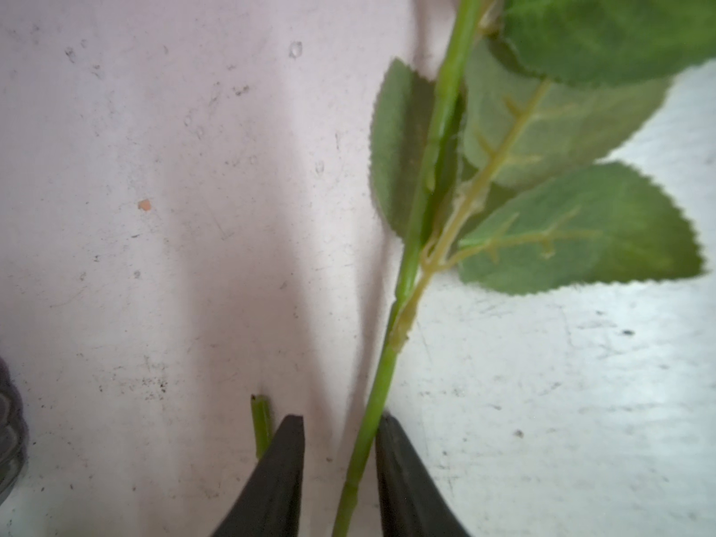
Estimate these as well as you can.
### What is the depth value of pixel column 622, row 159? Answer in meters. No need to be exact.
About 0.08 m.

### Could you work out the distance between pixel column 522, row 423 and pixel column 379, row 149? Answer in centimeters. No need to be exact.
It comes to 8 cm.

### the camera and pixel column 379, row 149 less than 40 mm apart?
nope

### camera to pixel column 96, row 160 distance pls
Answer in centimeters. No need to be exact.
11 cm, roughly.

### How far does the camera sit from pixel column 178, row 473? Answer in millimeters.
118 mm.

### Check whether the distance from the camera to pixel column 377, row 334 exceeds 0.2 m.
nope

